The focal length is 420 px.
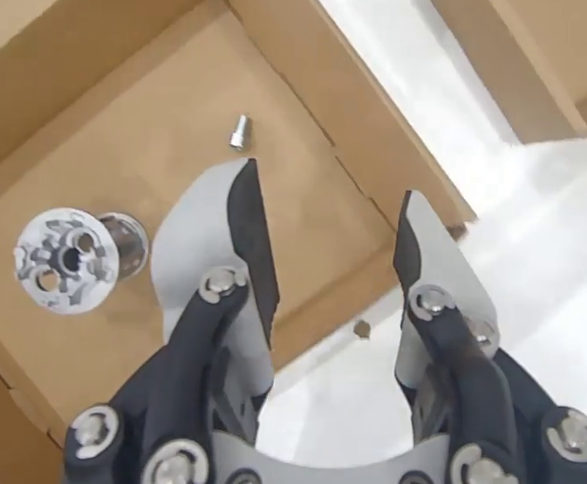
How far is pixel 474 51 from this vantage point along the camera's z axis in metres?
0.245

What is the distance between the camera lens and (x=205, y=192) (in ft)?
0.375

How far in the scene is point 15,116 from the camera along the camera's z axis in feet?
0.856

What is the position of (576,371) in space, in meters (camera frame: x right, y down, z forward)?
(0.198, 0.091, 0.289)

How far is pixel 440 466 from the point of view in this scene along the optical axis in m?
0.065

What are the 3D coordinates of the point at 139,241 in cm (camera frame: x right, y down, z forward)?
(-10.2, -0.1, 28.0)

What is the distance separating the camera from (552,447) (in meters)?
0.071

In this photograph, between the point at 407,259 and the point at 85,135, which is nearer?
the point at 407,259

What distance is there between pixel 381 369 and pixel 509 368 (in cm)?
22.6

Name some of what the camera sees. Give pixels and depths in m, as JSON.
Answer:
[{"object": "hub", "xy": [65, 262], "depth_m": 0.236}]

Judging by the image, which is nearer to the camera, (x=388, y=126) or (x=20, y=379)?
(x=388, y=126)

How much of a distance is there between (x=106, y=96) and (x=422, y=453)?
289mm

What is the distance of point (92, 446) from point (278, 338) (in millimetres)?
203

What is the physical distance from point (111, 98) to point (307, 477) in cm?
28.0

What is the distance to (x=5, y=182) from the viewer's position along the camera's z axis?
0.290 meters

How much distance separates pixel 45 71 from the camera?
0.796ft

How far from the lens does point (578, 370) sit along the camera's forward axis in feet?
0.948

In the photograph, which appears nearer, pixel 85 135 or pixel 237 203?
pixel 237 203
